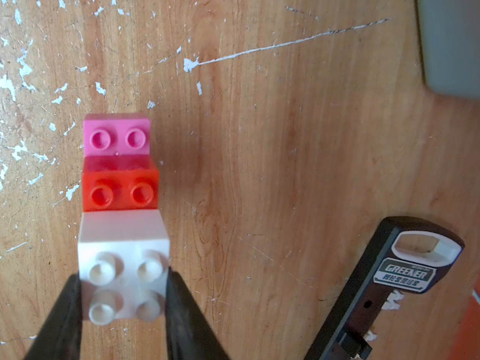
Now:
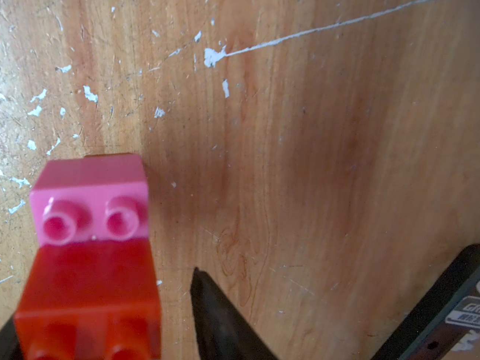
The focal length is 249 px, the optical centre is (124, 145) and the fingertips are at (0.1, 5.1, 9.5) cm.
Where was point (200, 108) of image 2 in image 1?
[181, 102]
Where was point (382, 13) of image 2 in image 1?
[302, 40]
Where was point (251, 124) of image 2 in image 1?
[218, 115]
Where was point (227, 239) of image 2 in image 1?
[203, 210]
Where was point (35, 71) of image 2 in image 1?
[60, 70]
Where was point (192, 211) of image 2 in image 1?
[175, 185]
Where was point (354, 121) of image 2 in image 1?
[291, 116]
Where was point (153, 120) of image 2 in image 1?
[146, 110]
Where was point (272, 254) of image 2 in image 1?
[238, 224]
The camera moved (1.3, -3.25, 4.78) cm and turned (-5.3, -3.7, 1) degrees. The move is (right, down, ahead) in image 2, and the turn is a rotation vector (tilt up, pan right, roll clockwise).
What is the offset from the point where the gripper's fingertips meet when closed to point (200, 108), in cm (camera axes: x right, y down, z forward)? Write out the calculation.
In image 1: (181, 102)
Lens distortion: small
Without the rotation = (181, 102) rotated by (5.3, 3.7, -1) degrees = (199, 76)
Parallax in y = 76 - 108 = -32 px
Pixels from centre = 76 - 145 = -69 px
Depth = (focal length * move down - pixels from centre * move ahead) / parallax = (249 * (-3.25) - (-69) * 4.78) / (-32) = (-809.25 - (-329.82)) / (-32) = -479.43 / (-32) = 15.0 cm
Right of the camera ≈ 4.6 cm
Down from the camera ≈ -2.0 cm
Offset = (right, down, depth) - fingertips = (4.6, -2.0, 15.0) - (0.1, 5.1, 9.5) = (4.5, -7.1, 5.5) cm
Is that point where the fingertips would close? no
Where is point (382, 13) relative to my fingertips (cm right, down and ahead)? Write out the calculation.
In image 1: (302, 40)
Lens distortion: small
Without the rotation = (302, 40) rotated by (5.3, 3.7, -1) degrees = (335, 2)
Parallax in x = 335 - 382 = -47 px
Pixels from centre = 335 - 124 = 211 px
Depth = (focal length * move right - pixels from centre * move ahead) / parallax = (249 * 1.3 - 211 * 4.78) / (-47) = (323.7 - 1008.58) / (-47) = -684.88 / (-47) = 14.6 cm
Right of the camera ≈ 15.2 cm
Down from the camera ≈ -7.2 cm
Offset = (right, down, depth) - fingertips = (15.2, -7.2, 14.6) - (0.1, 5.1, 9.5) = (15.1, -12.3, 5.1) cm
Is that point where the fingertips would close? no
